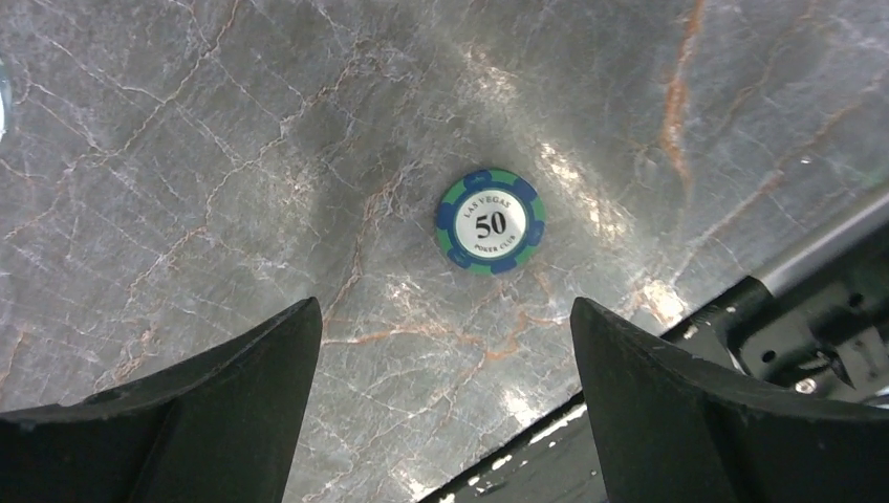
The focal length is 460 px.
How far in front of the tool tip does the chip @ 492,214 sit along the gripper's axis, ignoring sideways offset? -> ~0.036 metres
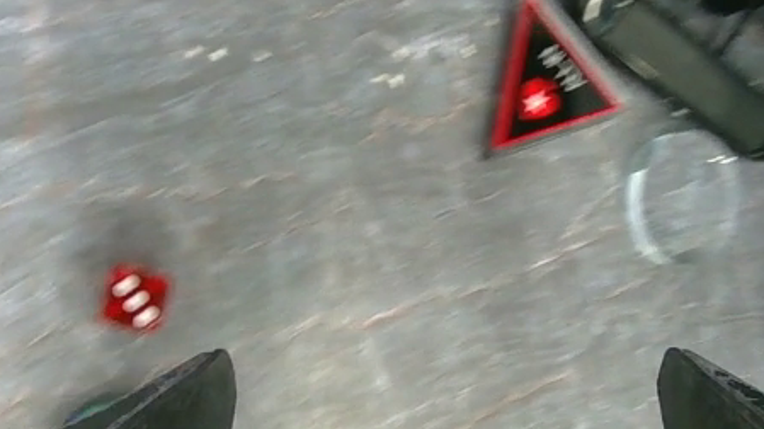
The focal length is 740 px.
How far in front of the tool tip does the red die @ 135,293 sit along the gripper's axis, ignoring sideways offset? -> ~0.053 metres
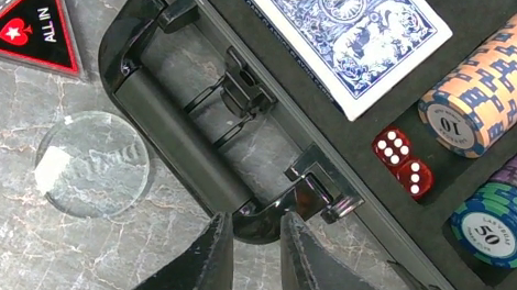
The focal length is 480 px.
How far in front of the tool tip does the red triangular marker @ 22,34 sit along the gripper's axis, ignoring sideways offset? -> ~0.133 metres
